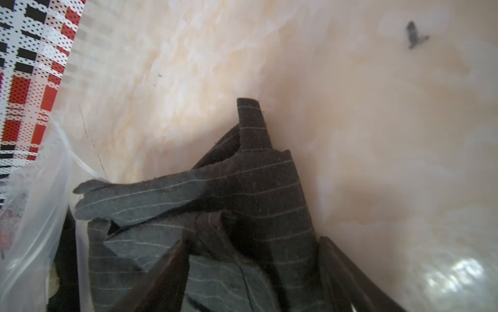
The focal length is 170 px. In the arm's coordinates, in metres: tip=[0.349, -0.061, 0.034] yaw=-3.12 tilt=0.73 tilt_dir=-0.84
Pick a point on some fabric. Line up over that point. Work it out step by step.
Fabric: pixel (256, 189)
Where the gripper would land: (274, 233)
Offset right in the image ≈ 0.006 m (as if seen from straight overhead; perspective puts the point's pixel left of the landing spot)
Offset up in the image ≈ 0.034 m
Image right, in the arm's axes = (cos(yaw), sin(yaw)) = (cos(-3.12), sin(-3.12)) = (-1.000, -0.022)
Image up, in the arm's axes = (-sin(yaw), cos(yaw)) = (0.022, -1.000)
Move = offset right × image right + offset up × image up = 0.006 × (-1.000, -0.022) + 0.034 × (0.022, -1.000) = (-0.005, -0.034) m
New position = tip + move = (0.349, -0.061) + (-0.005, -0.034) = (0.344, -0.095) m
Distance to move = √((-0.005)² + (-0.034)²) = 0.034 m
Lined up to begin with (within 0.02 m)? 0.034 ≥ 0.02, so no
